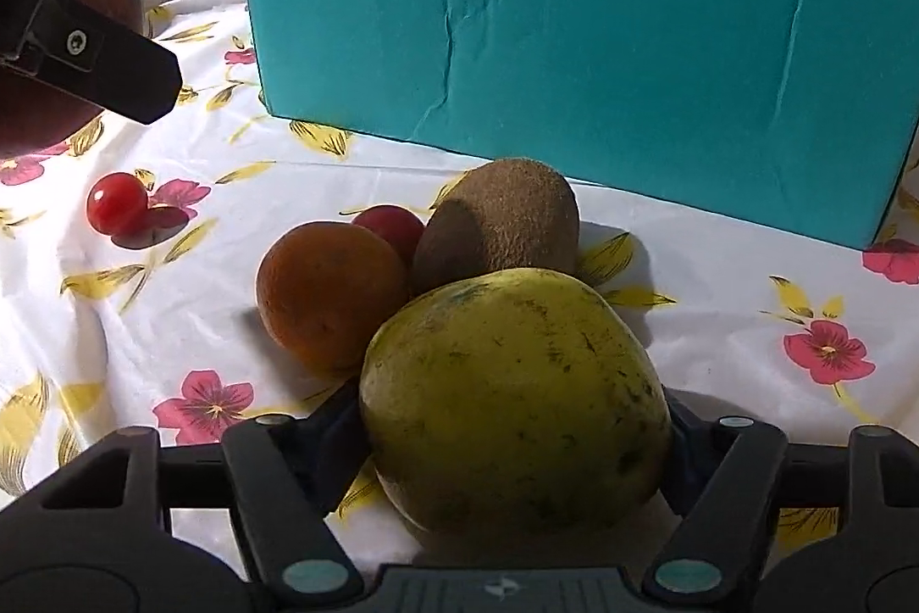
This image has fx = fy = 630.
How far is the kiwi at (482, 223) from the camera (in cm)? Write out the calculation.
Real size ≈ 4.6 cm
Edges: (423, 231), (578, 212)
Size in the image = √((578 − 423)² + (231 − 212)²) = 156 px
Depth = focal length × real size / size in the image = 630 × 4.6 / 156 = 18.6 cm
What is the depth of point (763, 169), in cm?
21.7
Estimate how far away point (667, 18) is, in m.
0.20
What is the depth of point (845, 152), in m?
0.20
